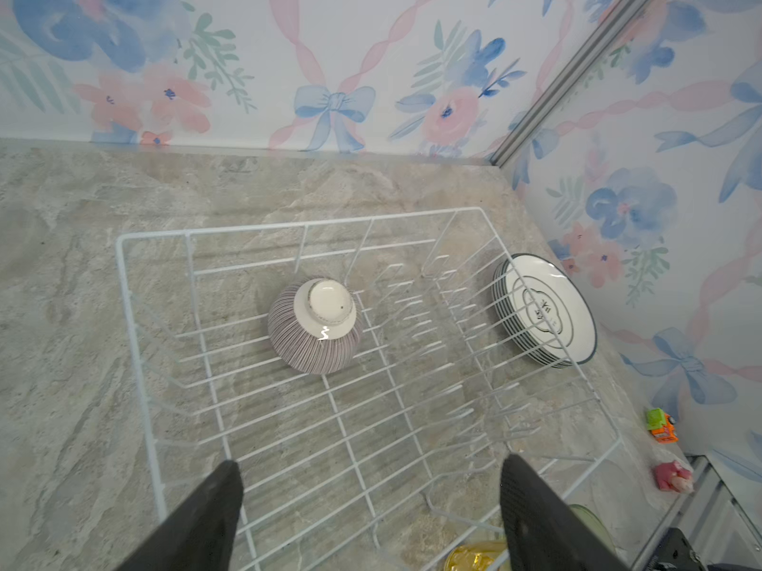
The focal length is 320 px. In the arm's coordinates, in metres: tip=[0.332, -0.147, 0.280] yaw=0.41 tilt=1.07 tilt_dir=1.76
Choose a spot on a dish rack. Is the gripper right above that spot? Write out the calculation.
Dish rack: at (371, 450)
Spot straight below the gripper: (258, 502)
Offset right in the picture ≈ 0.118 m
Offset up in the picture ≈ 0.046 m
Picture right, in the arm's axes = (cos(yaw), sin(yaw)) = (cos(0.41), sin(0.41)) = (0.917, 0.399)
Picture up, in the arm's axes = (-sin(yaw), cos(yaw)) = (-0.399, 0.917)
Move = offset right · picture right + offset up · picture up = 0.118 · (0.917, 0.399) + 0.046 · (-0.399, 0.917) = (0.090, 0.089) m
Goal = tip + move = (0.332, -0.147) + (0.090, 0.089) = (0.422, -0.058) m
Distance to move = √(0.090² + 0.089²) = 0.127 m
Lined up (within 0.02 m)? 0.127 ≥ 0.02, so no
